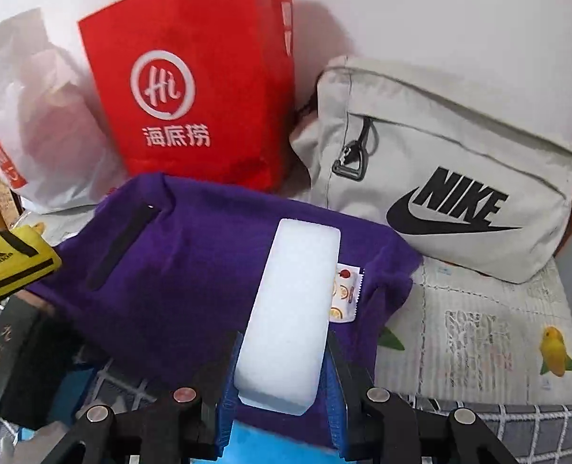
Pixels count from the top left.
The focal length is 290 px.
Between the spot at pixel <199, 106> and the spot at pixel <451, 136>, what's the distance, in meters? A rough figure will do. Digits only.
0.25
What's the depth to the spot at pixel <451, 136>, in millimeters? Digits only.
230
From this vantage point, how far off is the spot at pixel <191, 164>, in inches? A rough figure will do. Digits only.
13
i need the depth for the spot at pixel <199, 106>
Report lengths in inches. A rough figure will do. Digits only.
11
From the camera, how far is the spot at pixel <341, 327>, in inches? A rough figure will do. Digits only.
9
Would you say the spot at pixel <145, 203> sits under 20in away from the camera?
Yep
